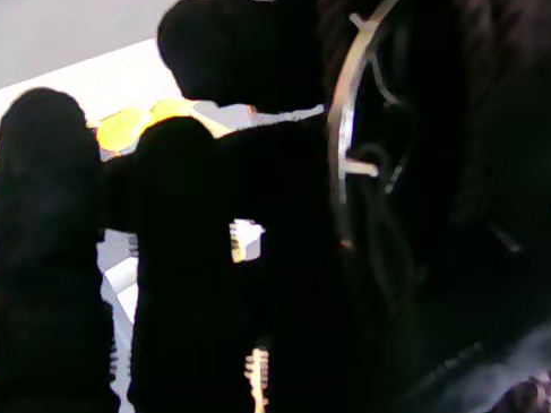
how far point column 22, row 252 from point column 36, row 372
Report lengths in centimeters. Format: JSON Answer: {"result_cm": 1.7}
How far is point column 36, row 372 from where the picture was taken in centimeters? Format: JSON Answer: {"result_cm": 8.4}
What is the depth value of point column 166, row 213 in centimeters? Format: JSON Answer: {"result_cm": 9.7}
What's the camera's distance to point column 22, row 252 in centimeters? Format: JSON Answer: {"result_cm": 8.6}
